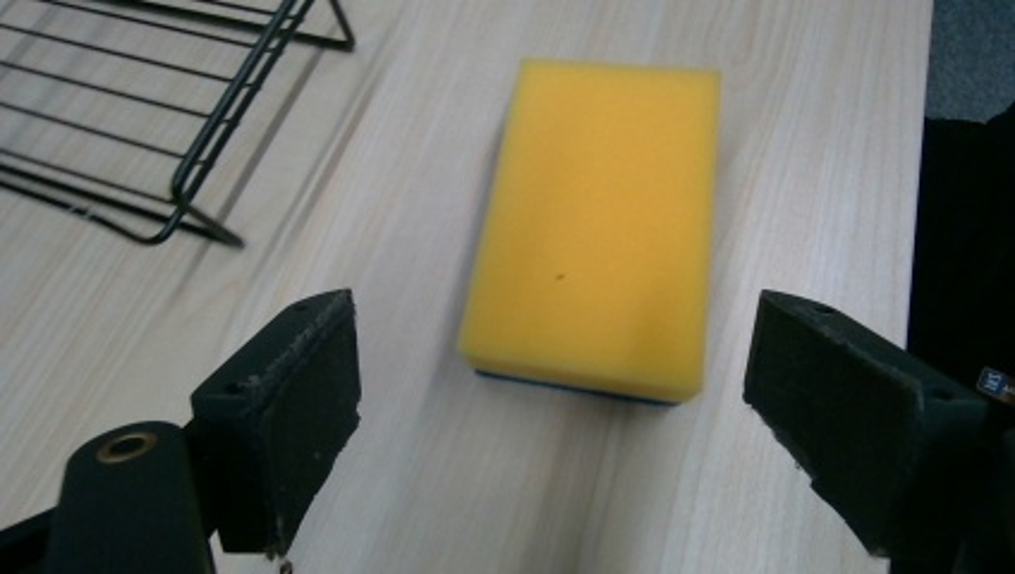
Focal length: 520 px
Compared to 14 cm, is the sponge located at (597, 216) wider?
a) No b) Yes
a
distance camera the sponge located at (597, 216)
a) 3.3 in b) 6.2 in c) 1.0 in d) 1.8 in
b
